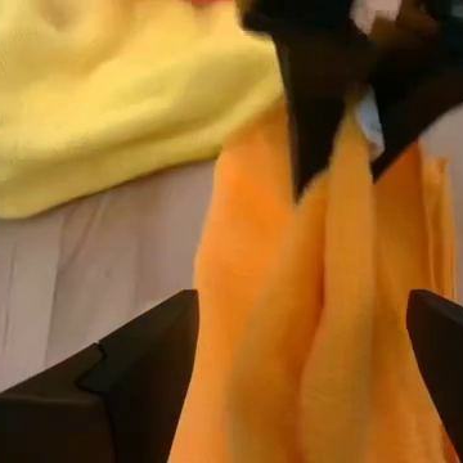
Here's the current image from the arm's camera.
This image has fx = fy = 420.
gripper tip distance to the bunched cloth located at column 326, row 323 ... 0.7 cm
